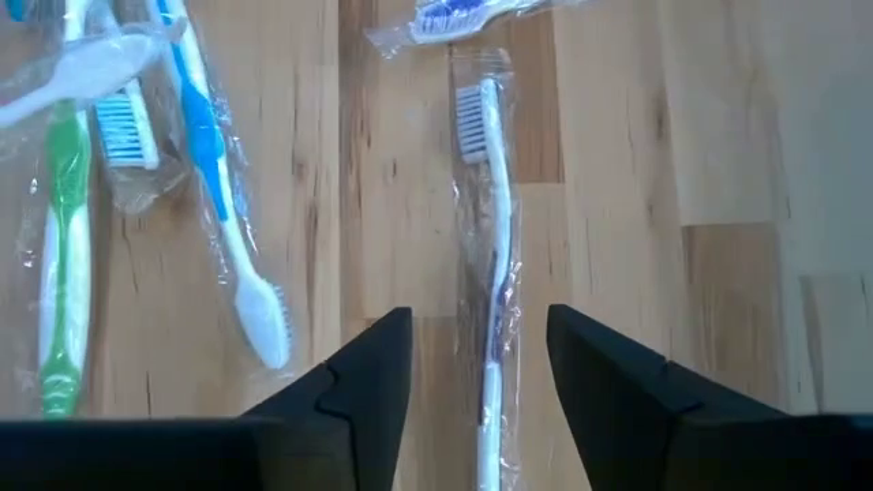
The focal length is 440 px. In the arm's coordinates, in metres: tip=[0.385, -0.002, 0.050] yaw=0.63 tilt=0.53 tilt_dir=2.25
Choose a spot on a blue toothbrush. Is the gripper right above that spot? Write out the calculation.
Blue toothbrush: at (218, 205)
Where the gripper would land: (478, 321)
Offset right in the picture: about -0.091 m
Offset up in the picture: about 0.040 m
Picture right, in the arm's axes = (cos(yaw), sin(yaw)) = (cos(0.63), sin(0.63)) = (0.808, 0.589)
Picture up, in the arm's axes = (-sin(yaw), cos(yaw)) = (-0.589, 0.808)
Move = offset right * picture right + offset up * picture up = -0.091 * (0.808, 0.589) + 0.040 * (-0.589, 0.808) = (-0.097, -0.021) m
Goal = tip + move = (0.385, -0.002) + (-0.097, -0.021) = (0.288, -0.023) m
Length of the move = sqrt((-0.097)^2 + (-0.021)^2) = 0.099 m
Lined up (within 0.02 m)? 0.099 >= 0.02, so no
